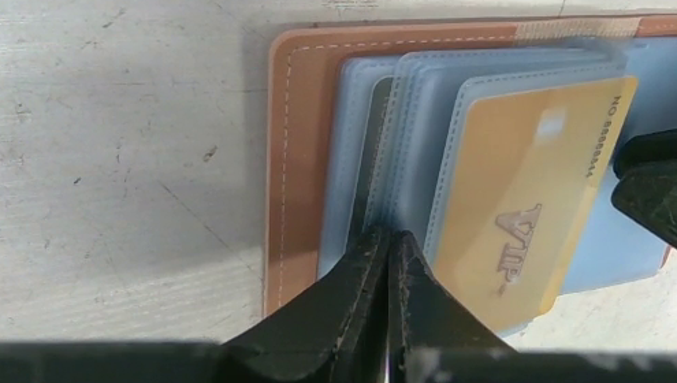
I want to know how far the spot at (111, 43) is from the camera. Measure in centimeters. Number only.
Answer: 11.3
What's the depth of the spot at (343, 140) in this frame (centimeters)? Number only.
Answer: 13.4
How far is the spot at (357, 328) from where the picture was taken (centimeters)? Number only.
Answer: 8.4
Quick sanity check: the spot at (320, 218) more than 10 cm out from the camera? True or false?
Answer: True.
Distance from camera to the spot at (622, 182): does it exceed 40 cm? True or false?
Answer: False.
